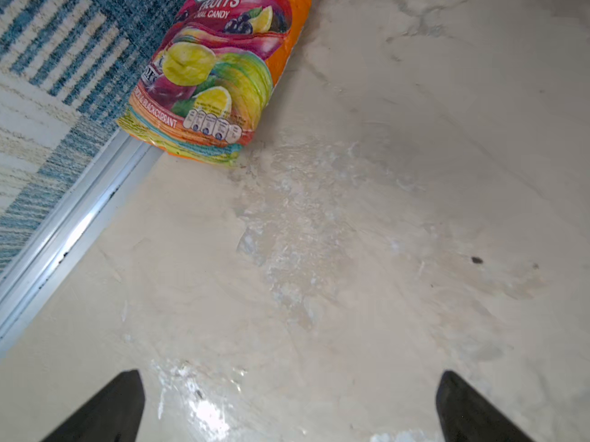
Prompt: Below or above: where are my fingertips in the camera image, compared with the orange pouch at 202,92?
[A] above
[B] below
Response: [B]

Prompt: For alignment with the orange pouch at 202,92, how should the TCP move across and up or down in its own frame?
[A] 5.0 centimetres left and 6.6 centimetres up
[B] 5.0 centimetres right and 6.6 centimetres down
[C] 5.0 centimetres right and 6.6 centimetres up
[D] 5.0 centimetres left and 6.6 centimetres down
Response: [A]

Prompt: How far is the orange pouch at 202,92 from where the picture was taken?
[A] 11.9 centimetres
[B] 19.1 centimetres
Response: [B]

